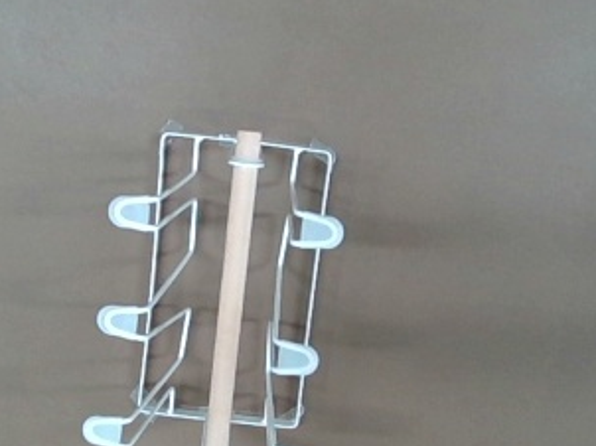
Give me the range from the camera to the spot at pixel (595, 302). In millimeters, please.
approximately 634 mm
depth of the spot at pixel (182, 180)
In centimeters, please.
approximately 59.6 cm
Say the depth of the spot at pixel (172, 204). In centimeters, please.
approximately 59.8 cm
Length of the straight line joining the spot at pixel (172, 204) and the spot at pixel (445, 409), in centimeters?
approximately 28.2 cm
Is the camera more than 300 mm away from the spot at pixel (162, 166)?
yes
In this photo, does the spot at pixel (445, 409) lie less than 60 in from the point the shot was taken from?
yes
